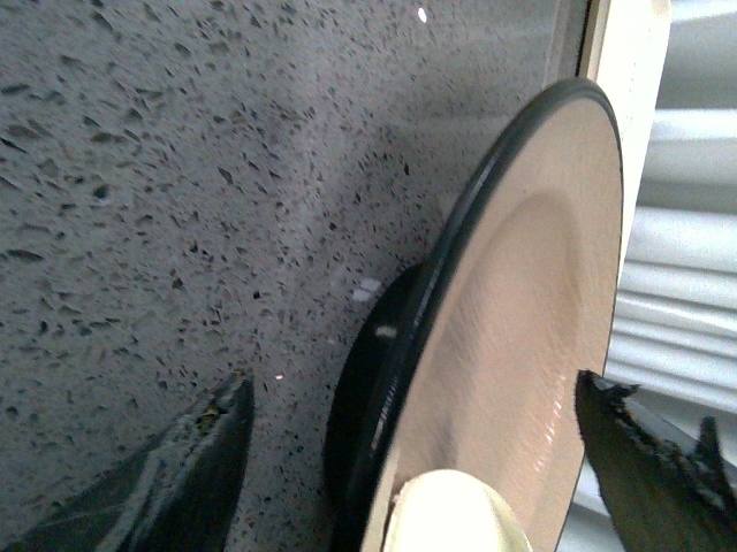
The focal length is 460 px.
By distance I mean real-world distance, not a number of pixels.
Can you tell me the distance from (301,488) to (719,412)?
559 millimetres

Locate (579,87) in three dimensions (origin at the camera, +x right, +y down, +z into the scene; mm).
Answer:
(51, -47, 111)

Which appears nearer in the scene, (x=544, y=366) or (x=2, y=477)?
(x=2, y=477)

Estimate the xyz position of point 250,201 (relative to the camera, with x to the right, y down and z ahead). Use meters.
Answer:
(-0.026, -0.018, 0.101)

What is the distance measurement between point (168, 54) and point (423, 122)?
0.089 metres

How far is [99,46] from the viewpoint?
0.072 meters

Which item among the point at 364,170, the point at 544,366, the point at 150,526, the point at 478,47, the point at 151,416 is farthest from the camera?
the point at 544,366

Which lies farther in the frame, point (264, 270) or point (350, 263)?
point (350, 263)

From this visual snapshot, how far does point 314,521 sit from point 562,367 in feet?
0.500

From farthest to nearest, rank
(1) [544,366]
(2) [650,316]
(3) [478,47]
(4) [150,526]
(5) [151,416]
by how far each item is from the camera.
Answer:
(2) [650,316] → (1) [544,366] → (3) [478,47] → (5) [151,416] → (4) [150,526]

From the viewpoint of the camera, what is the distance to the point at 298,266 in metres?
0.116

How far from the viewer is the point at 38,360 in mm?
72

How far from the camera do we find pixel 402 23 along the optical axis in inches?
5.27

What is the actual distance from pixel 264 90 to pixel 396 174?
0.183ft

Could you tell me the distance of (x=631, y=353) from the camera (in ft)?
1.806

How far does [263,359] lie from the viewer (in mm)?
112

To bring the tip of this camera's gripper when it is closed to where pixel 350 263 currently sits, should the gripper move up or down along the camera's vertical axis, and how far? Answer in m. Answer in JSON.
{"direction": "up", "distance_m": 0.028}

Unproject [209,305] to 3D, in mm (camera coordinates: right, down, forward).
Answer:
(-34, 5, 96)

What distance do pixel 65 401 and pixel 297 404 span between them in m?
0.059

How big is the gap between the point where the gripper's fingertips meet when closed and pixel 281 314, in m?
0.036

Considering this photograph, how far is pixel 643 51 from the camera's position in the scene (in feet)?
1.447

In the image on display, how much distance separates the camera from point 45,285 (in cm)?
7.1

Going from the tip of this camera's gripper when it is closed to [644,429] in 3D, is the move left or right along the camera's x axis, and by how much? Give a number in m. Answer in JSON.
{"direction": "right", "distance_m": 0.040}

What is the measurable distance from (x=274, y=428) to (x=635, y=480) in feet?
0.266

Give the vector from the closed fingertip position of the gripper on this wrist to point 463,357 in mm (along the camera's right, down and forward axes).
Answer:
(26, 5, 65)

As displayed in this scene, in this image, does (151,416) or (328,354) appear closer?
(151,416)

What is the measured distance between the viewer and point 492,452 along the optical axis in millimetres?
207
